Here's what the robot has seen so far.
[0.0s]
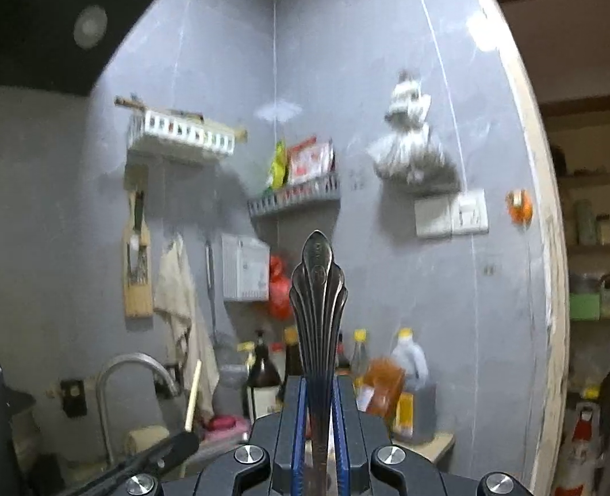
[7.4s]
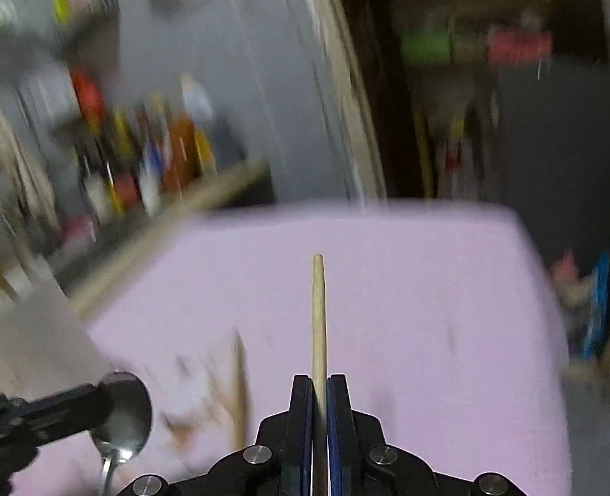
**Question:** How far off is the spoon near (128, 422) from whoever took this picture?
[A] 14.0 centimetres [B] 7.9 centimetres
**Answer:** A

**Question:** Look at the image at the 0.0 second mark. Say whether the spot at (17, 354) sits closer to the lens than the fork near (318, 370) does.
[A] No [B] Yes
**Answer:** A

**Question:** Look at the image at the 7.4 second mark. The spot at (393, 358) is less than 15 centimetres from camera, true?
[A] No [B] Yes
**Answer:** A

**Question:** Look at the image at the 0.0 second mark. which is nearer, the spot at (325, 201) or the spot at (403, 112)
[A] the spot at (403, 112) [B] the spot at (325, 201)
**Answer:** A

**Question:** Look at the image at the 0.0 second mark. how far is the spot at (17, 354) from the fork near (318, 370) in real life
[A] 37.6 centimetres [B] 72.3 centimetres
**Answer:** B

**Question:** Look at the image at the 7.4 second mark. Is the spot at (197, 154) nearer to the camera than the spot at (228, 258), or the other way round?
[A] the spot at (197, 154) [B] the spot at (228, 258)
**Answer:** B

